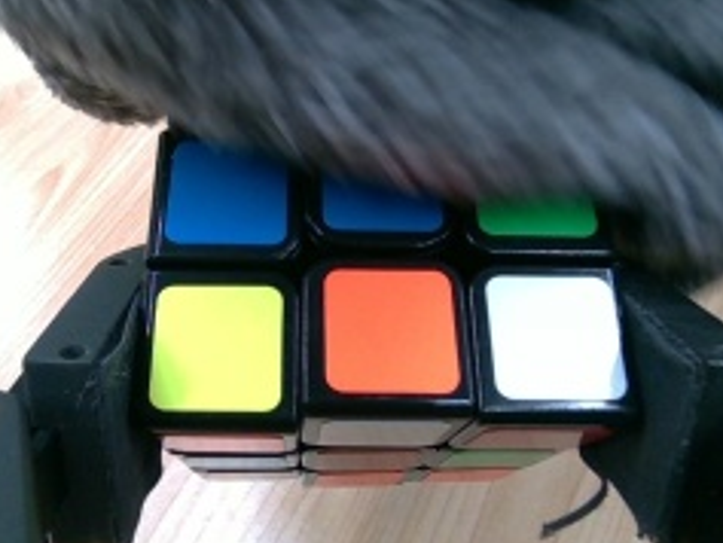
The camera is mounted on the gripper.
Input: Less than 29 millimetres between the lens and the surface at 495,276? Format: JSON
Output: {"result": false}
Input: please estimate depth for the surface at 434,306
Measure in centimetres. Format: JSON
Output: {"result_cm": 6.8}
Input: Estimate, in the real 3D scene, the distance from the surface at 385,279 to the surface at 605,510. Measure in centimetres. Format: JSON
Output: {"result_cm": 14.3}
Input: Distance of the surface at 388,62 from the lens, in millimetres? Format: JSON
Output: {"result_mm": 81}
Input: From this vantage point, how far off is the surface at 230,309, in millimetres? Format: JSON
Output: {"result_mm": 66}
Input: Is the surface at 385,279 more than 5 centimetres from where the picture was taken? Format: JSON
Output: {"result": true}
